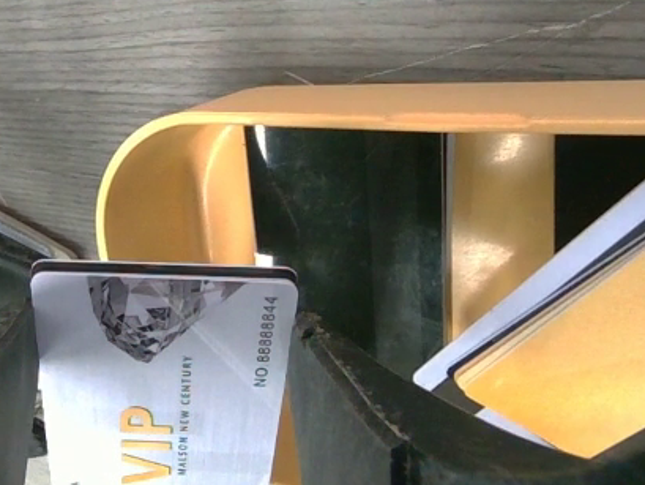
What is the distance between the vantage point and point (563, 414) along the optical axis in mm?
181

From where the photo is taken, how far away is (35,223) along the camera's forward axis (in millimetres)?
254

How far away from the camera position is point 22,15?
21.8 cm

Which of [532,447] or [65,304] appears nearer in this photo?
[532,447]

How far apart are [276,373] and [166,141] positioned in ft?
0.224

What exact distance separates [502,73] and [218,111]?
0.066 meters

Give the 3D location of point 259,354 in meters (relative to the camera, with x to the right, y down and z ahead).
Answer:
(-0.014, 0.024, 0.146)

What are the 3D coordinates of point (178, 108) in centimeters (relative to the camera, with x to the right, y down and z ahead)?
(-4.4, -4.1, 20.6)

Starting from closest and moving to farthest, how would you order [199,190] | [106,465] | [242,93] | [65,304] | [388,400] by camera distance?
[388,400]
[65,304]
[106,465]
[242,93]
[199,190]

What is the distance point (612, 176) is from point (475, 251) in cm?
3.5

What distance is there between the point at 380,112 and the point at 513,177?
44 millimetres

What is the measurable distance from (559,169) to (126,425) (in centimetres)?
11.2

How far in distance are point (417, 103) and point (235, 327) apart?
59 millimetres

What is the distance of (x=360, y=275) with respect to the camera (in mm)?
191

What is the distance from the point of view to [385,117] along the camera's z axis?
13.6cm

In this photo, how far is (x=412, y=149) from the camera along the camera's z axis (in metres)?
0.173

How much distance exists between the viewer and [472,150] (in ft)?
0.553

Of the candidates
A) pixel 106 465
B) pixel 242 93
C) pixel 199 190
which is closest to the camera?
pixel 106 465

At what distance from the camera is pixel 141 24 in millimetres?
200

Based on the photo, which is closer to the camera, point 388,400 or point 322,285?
point 388,400

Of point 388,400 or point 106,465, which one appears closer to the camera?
point 388,400

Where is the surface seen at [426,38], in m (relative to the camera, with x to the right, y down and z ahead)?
(0.024, -0.048, 0.170)

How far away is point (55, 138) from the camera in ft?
0.764
